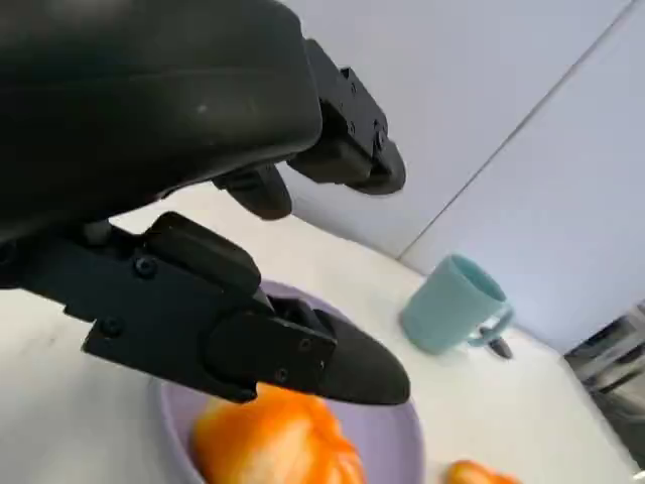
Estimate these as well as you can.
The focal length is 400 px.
What distance is the point at x=533, y=449 from the camera at? No need to be exact. Tell me briefly.
Answer: Its depth is about 429 millimeters.
What distance is the bread located at x=273, y=444 from the camera at? No need to be exact. Tell me briefly.
Answer: Its depth is about 203 millimeters.
What distance is the point at x=465, y=242 from the camera at? No need to be exact. Tell me briefly.
Answer: Its depth is about 590 millimeters.
What distance is the point at x=611, y=232 from the camera at? No need to be exact. Tell me briefly.
Answer: Its depth is about 565 millimeters.
What distance is the point at x=435, y=259 from the camera at? No need to be exact. Tell me briefly.
Answer: Its depth is about 611 millimeters.
What distance is the point at x=626, y=173 from the camera at? No need to be exact. Tell me briefly.
Answer: Its depth is about 512 millimeters.
